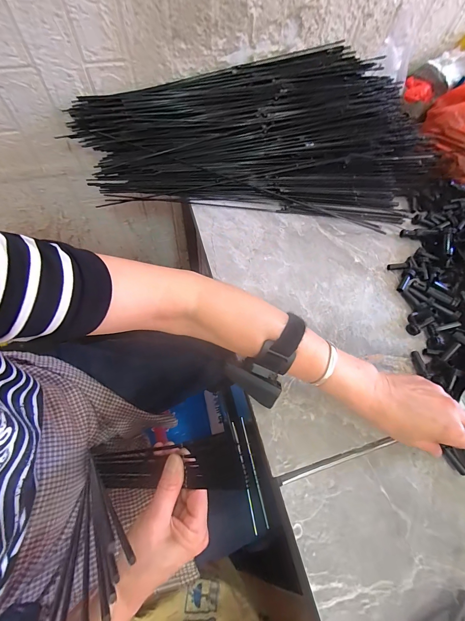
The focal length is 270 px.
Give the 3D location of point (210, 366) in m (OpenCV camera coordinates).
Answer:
(-0.041, 0.106, 0.517)

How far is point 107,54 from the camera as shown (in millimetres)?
467

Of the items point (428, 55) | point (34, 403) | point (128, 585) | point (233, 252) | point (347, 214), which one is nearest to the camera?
point (128, 585)

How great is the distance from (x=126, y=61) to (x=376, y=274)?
1.865 feet

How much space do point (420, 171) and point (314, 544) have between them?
607 mm

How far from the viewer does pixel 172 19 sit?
449 mm

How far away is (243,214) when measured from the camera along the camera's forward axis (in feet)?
1.566

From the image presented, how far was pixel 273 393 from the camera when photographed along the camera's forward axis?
309 millimetres

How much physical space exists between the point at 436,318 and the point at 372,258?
131 mm

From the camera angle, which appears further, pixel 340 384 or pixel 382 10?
pixel 382 10

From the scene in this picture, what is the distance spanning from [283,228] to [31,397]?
0.419 meters

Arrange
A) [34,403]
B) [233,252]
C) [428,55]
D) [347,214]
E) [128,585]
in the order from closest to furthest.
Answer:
[128,585] → [34,403] → [233,252] → [347,214] → [428,55]

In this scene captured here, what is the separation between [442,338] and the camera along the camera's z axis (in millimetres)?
388

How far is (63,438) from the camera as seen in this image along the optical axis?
1.311 feet

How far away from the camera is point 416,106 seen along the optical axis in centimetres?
58.6

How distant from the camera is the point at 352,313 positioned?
41.2cm

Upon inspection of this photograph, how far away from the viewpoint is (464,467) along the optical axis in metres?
0.322

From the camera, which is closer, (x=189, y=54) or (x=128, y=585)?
(x=128, y=585)

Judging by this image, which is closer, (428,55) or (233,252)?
(233,252)

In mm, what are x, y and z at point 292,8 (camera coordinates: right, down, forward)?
(103, -519, 472)

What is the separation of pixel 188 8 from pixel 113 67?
0.509 feet

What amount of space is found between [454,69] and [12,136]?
90.4 centimetres

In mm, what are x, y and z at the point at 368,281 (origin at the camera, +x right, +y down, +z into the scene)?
(217, -47, 439)
